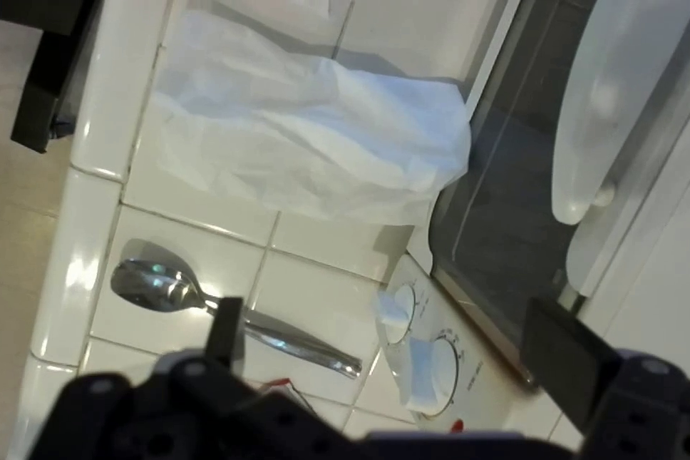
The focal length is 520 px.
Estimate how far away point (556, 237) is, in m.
0.242
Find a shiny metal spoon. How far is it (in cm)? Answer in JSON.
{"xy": [149, 284], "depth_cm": 37.1}
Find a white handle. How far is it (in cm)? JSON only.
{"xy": [634, 29], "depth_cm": 17.2}
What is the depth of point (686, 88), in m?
0.174
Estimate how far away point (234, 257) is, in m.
0.392
